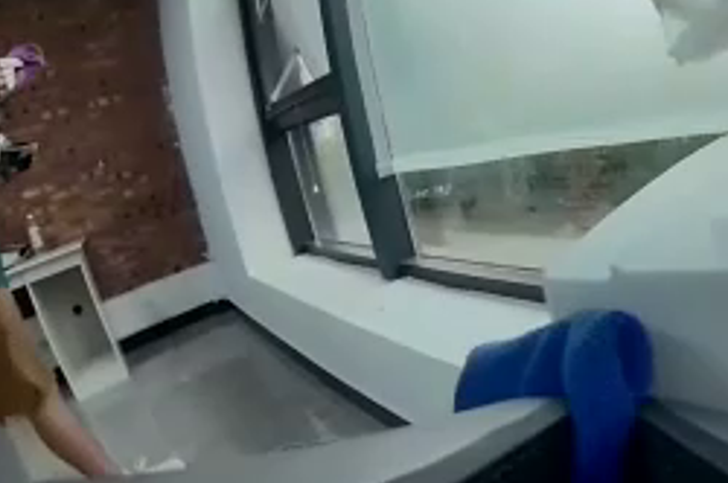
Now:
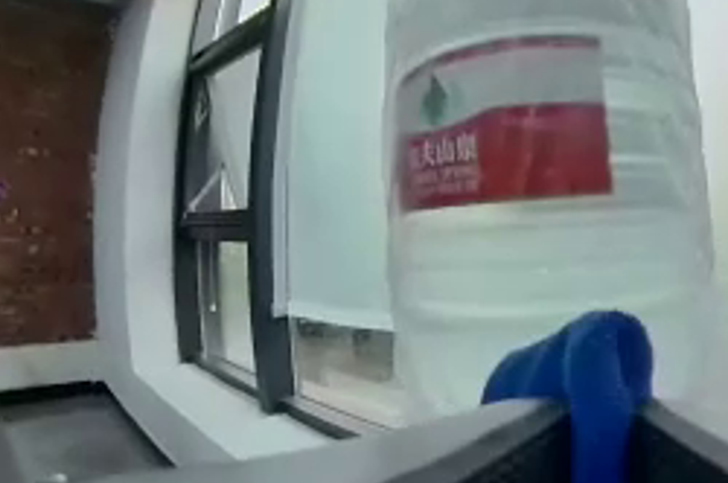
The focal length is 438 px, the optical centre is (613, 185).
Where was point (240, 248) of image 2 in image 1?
[332, 121]
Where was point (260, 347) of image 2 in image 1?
[371, 216]
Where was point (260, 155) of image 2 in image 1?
[333, 17]
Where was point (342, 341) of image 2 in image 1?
[461, 184]
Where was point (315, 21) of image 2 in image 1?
out of view
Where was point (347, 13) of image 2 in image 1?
out of view
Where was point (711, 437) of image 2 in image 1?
on the gripper
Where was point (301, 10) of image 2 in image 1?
out of view
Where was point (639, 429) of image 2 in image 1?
on the gripper
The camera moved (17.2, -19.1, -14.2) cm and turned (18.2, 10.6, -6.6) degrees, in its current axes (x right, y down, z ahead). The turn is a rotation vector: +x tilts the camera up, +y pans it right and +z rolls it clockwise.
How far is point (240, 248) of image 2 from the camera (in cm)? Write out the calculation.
Same point in image 1: (332, 121)
Lens distortion: too large to triangulate
Depth by eye ≈ 158.5 cm
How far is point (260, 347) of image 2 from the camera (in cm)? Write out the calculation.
Same point in image 1: (371, 216)
Lens distortion: too large to triangulate
Depth by eye ≈ 128.0 cm
